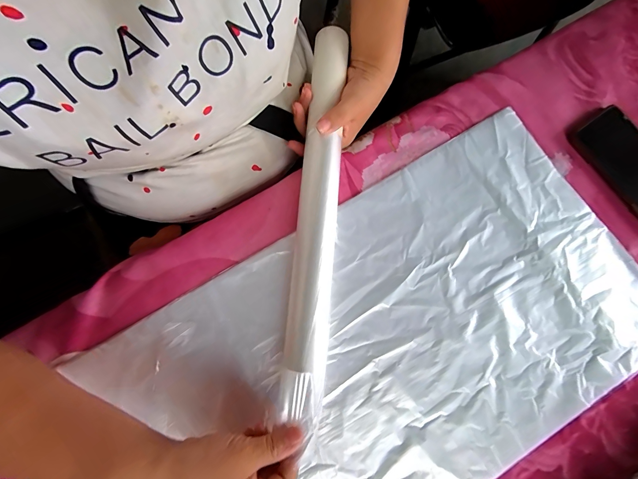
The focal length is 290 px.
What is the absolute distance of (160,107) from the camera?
200 mm

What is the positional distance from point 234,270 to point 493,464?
12.43 inches

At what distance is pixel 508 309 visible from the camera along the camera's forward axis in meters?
0.311

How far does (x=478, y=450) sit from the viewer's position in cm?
27.9

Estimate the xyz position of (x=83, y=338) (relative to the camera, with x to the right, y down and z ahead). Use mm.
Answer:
(-235, 99, 290)

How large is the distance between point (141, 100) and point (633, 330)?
0.493 m

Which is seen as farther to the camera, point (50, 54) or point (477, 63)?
point (477, 63)

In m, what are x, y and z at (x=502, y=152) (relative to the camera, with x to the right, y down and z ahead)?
(0.218, -0.104, 0.346)

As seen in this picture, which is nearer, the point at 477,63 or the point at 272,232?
the point at 272,232

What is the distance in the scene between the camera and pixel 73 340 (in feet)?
0.948

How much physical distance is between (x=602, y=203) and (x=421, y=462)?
0.350 meters

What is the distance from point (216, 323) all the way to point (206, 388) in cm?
6.2

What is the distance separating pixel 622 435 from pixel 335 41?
0.501 m

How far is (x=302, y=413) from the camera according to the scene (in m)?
0.256

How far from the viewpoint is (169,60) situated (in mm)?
183

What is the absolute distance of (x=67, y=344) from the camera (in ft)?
0.945

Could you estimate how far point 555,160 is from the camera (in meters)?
0.352

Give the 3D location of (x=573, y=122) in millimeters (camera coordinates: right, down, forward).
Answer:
(314, -145, 360)

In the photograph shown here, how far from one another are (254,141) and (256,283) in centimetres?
15.6

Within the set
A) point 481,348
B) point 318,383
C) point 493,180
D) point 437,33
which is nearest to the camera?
point 318,383

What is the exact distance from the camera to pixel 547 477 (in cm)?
28.1

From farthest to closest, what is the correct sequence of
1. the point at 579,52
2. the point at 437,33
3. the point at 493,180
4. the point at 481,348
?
the point at 437,33
the point at 579,52
the point at 493,180
the point at 481,348

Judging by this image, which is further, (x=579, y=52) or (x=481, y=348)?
(x=579, y=52)
